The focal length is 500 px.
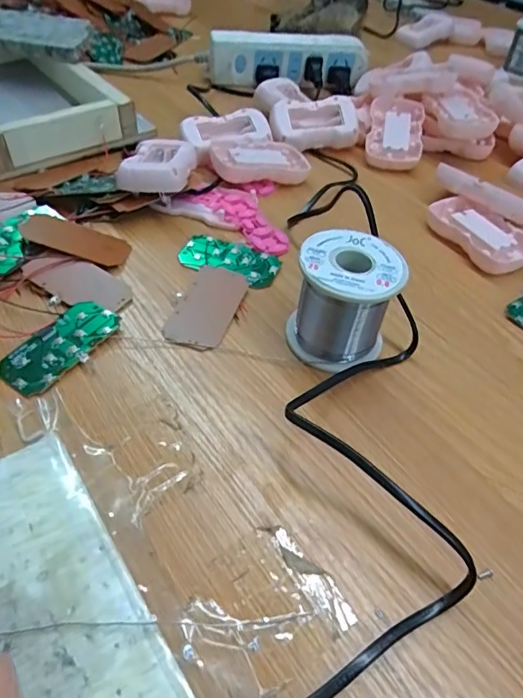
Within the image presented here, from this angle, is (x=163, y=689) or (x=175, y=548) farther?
(x=175, y=548)

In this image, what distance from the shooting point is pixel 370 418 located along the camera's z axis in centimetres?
29.2

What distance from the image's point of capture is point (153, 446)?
26.9 cm

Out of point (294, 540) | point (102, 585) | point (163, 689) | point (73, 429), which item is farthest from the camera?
point (73, 429)

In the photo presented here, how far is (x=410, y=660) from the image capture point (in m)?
0.209

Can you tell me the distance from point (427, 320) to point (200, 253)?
17.2 cm

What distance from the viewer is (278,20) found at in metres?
0.747

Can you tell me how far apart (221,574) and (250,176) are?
34.1 cm

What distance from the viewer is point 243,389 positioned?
0.300 m

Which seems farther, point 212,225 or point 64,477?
point 212,225

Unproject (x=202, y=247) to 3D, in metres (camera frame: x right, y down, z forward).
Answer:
(-0.045, -0.078, 0.386)

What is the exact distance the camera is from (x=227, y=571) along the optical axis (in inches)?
8.97

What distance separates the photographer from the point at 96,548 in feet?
0.736

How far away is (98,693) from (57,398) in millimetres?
149

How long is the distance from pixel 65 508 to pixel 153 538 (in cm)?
4.3

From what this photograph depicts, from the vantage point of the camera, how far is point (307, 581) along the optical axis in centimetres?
22.8

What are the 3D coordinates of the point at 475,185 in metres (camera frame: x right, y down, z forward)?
(0.183, -0.140, 0.431)

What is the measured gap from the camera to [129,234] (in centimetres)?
40.0

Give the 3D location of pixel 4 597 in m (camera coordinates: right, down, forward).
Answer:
(-0.106, 0.102, 0.208)

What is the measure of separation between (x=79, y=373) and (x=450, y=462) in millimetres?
218

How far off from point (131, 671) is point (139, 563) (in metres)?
0.042

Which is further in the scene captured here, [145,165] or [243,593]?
[145,165]

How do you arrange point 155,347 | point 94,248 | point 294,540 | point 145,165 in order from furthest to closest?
point 145,165 → point 94,248 → point 155,347 → point 294,540
